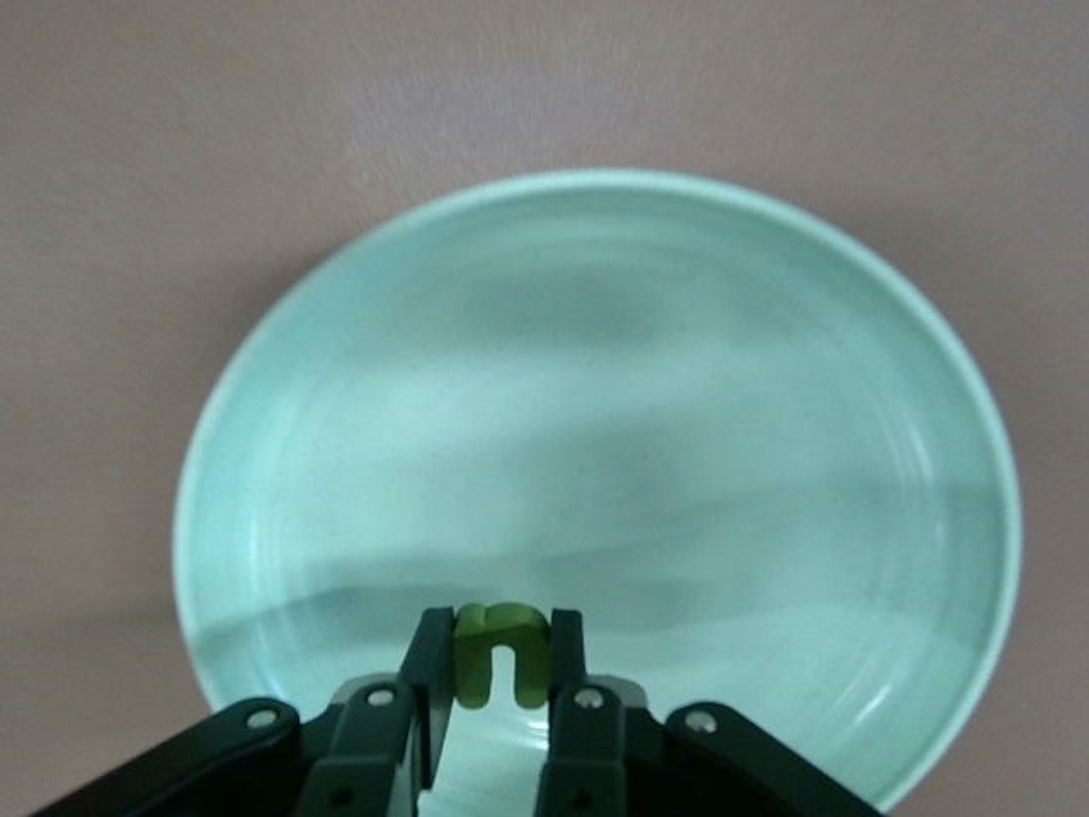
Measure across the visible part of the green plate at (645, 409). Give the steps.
True size ≈ 18.1 cm
Opposite edges: (207, 405), (1019, 529)
Size in pixels = √((1019 - 207)² + (529 - 405)²) = 821 px
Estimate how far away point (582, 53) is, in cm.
14.5
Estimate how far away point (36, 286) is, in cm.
16.0
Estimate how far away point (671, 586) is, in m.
0.177
